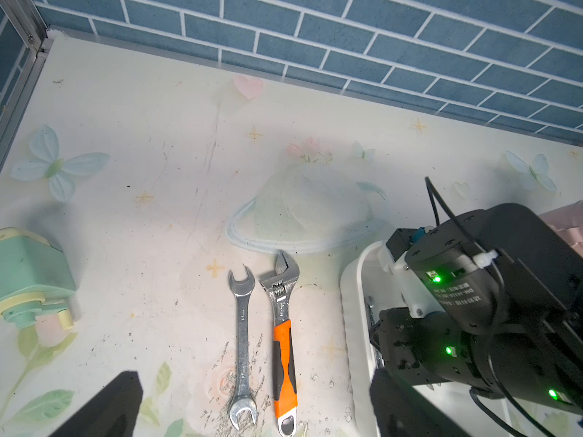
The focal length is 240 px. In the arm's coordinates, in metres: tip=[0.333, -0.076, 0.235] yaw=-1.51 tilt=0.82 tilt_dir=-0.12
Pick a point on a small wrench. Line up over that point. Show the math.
Small wrench: pixel (278, 286)
Where the gripper would land: (220, 338)
Offset right in the picture: about 0.073 m
Offset up in the picture: about 0.060 m
Picture right, in the arm's axes = (cos(yaw), sin(yaw)) = (cos(-1.51), sin(-1.51)) = (0.061, -0.998)
Picture up, in the arm's axes = (-sin(yaw), cos(yaw)) = (0.998, 0.061)
Move = offset right * picture right + offset up * picture up = 0.073 * (0.061, -0.998) + 0.060 * (0.998, 0.061) = (0.064, -0.069) m
New position = tip + move = (0.333, -0.076) + (0.064, -0.069) = (0.397, -0.145) m
Distance to move = sqrt(0.064^2 + (-0.069)^2) = 0.094 m
Already lined up (within 0.02 m)? 0.094 >= 0.02, so no
